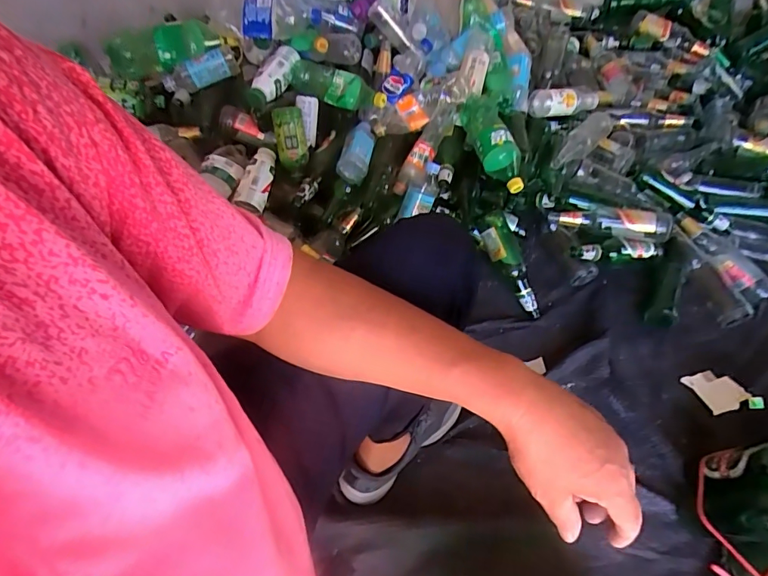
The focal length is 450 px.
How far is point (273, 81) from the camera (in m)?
0.971
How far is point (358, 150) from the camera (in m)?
0.959
